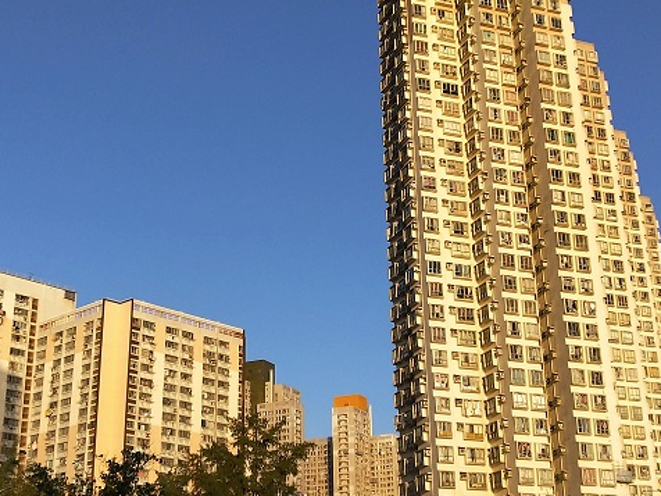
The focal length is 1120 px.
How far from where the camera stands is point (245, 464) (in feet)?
202

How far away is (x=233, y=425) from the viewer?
206 feet

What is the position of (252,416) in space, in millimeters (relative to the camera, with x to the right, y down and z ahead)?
(-4460, 9509, 63484)

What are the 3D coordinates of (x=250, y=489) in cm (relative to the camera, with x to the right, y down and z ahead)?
(-431, 1298, 6036)

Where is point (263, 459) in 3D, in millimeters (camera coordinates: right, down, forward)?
(-3685, 11478, 61088)

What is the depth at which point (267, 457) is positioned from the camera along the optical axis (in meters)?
61.3

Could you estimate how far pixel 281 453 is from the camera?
2469 inches

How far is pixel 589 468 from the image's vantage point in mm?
80121

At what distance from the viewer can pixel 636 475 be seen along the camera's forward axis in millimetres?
81595

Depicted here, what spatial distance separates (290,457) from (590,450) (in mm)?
28146

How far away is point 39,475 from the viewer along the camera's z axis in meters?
38.3

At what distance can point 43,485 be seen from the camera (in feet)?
122

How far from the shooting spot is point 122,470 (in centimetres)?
3596
